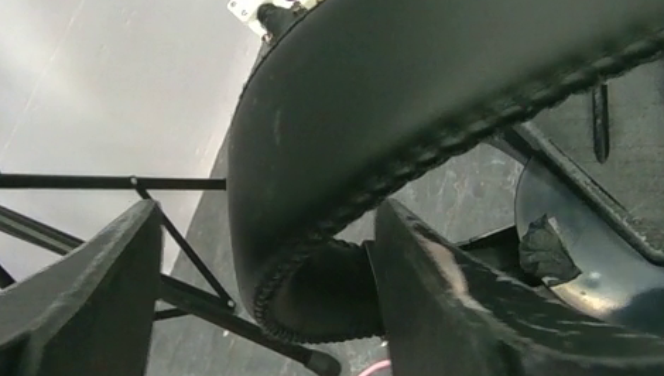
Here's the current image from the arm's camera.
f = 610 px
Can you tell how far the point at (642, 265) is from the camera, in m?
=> 0.188 m
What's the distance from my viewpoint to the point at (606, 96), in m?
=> 0.197 m
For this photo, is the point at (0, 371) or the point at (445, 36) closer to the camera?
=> the point at (0, 371)
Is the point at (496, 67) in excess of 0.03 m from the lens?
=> yes
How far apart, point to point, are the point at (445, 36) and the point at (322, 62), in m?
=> 0.020 m
